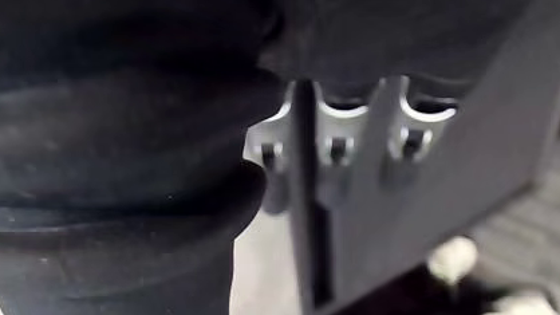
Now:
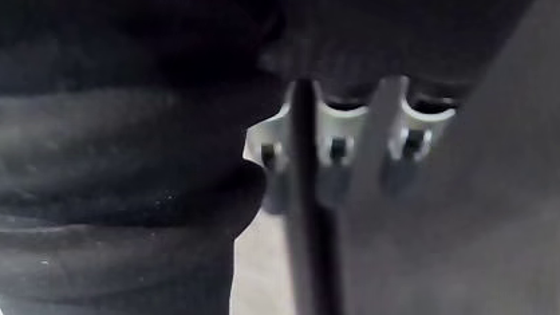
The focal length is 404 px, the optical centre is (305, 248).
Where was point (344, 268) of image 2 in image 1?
hidden
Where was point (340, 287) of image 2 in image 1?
hidden
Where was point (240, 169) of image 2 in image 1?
on the gripper
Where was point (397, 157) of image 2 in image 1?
on the gripper
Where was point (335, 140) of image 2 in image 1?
on the gripper
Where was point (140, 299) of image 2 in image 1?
on the gripper
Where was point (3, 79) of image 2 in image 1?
on the gripper
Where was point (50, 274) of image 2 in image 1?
on the gripper
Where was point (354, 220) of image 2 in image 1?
hidden
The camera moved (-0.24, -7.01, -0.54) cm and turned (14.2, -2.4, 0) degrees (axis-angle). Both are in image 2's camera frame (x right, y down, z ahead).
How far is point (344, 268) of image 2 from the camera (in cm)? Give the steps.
In image 1: hidden, so can't triangulate
Depth by eye ≈ 30.0 cm
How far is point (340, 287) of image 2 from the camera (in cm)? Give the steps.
In image 1: hidden, so can't triangulate
Depth by eye ≈ 30.2 cm
